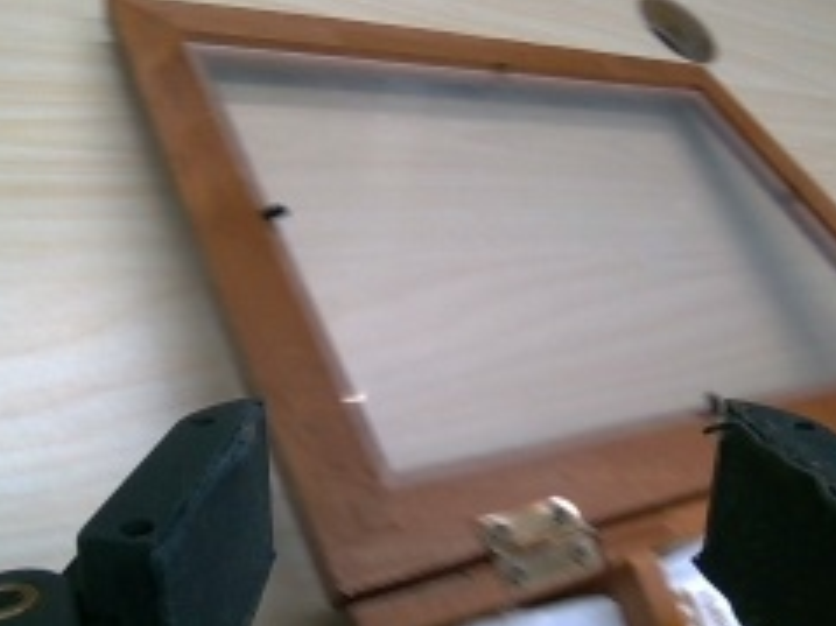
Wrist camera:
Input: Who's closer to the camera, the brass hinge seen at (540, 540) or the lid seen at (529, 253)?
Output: the brass hinge
